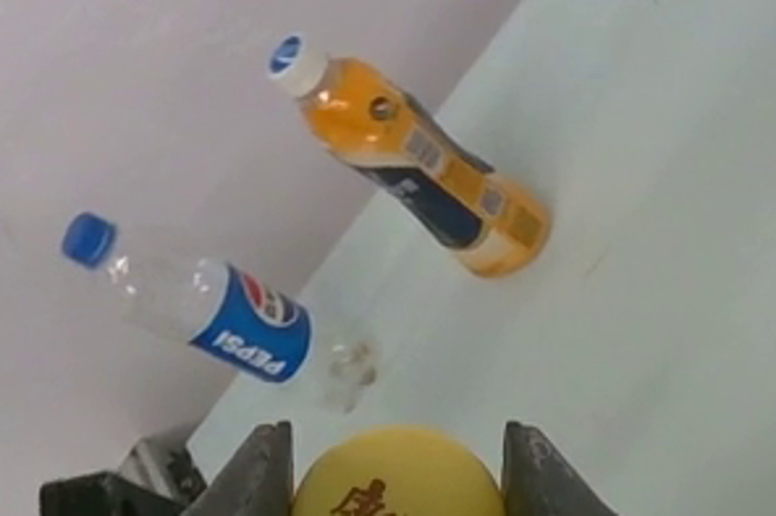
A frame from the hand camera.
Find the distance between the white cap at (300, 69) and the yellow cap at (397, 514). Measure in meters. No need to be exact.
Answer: Approximately 0.48 m.
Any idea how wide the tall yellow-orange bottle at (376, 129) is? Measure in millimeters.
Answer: Approximately 51 mm.
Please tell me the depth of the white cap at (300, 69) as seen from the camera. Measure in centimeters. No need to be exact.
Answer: Approximately 56 cm.
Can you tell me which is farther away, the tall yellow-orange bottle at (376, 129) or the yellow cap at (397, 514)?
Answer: The tall yellow-orange bottle.
